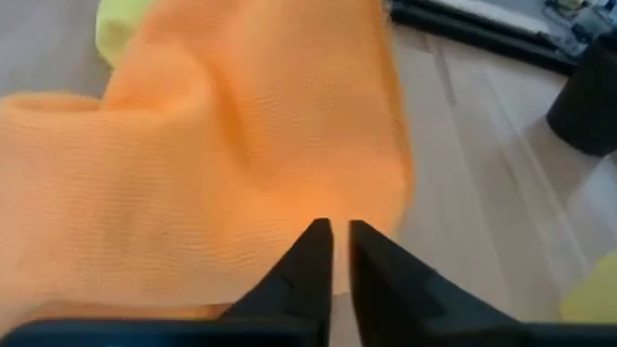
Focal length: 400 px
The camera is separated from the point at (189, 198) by 15.5 cm.
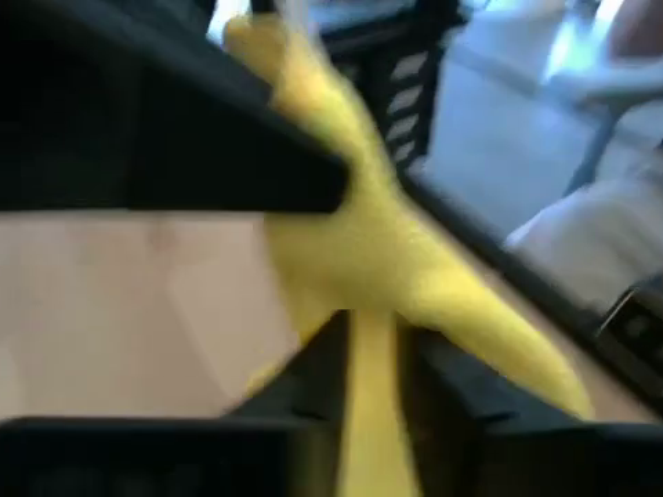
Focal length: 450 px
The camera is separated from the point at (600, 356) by 25.4 cm.
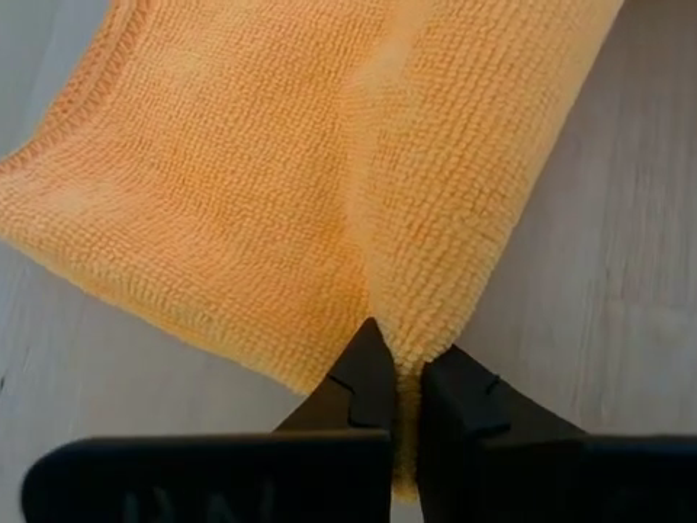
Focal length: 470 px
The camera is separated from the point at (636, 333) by 11.0 cm.
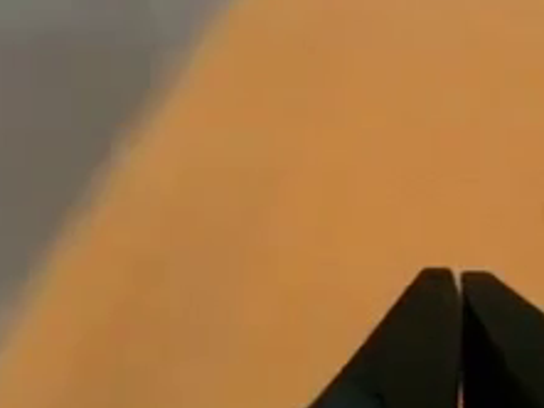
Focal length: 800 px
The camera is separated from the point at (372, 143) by 21.8 cm.
